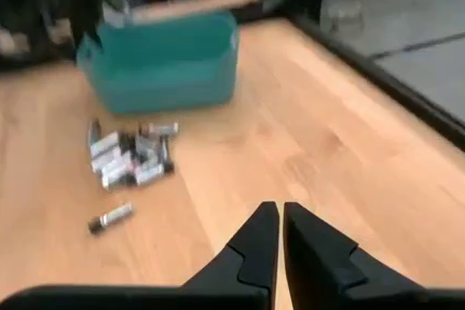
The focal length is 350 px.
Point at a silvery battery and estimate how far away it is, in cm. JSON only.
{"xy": [108, 142], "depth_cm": 41.6}
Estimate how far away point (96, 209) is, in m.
0.350
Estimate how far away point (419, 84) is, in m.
2.177
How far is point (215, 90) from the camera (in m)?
0.470
